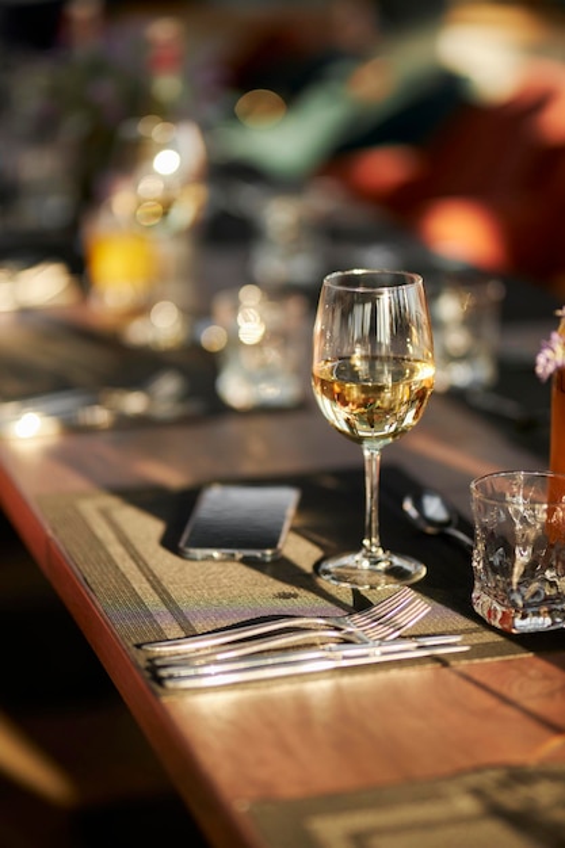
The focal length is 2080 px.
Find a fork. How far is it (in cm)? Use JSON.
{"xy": [290, 623], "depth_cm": 129.3}
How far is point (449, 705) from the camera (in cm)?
122.3
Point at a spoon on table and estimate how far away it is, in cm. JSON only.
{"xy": [434, 515], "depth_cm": 149.9}
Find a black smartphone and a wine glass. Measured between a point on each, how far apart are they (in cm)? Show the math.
Black smartphone: pixel (239, 522), depth ≈ 149.9 cm
Wine glass: pixel (371, 394), depth ≈ 137.7 cm
Gap in the image plane ≈ 12.8 cm
Depth gap = 149.9 − 137.7 = 12.2 cm
Straight-line distance = √(gap in the image plane² + depth gap²) = √(12.8² + 12.2²) = 17.7 cm
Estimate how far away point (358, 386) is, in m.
1.377
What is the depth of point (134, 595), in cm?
137.0
